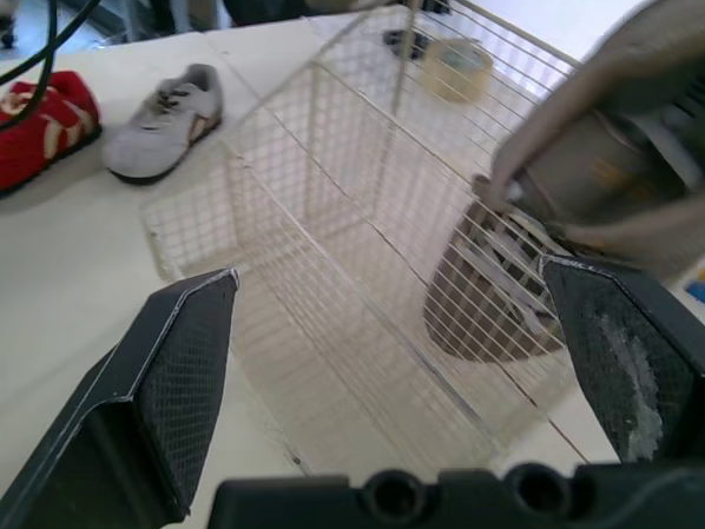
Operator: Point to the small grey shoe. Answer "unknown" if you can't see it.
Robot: <164, 138>
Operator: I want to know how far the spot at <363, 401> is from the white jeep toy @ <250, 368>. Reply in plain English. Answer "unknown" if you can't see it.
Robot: unknown
